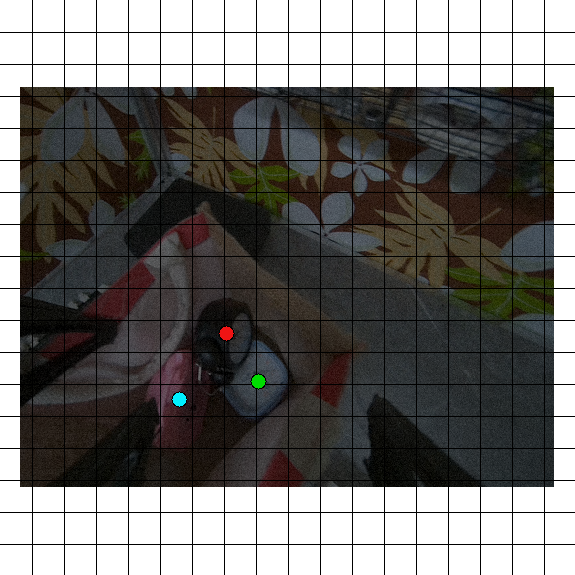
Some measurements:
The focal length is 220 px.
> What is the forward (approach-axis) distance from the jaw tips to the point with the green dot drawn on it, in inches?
Approximately 6.9in.
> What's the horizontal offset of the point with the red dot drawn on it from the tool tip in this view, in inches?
Left: 1.6in.
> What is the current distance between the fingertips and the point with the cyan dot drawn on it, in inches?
Approximately 7.4in.
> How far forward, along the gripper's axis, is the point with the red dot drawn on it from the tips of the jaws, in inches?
Approximately 6.3in.
